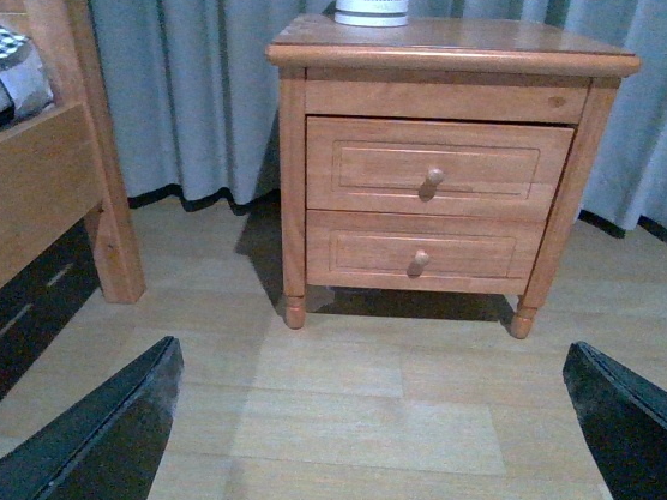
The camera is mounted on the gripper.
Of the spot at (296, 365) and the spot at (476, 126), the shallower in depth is the spot at (476, 126).
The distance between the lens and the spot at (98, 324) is 82.8 cm.
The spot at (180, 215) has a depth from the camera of 117.1 cm.
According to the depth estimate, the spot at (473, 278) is 77.7 cm from the camera.
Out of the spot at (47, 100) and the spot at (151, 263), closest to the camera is the spot at (47, 100).
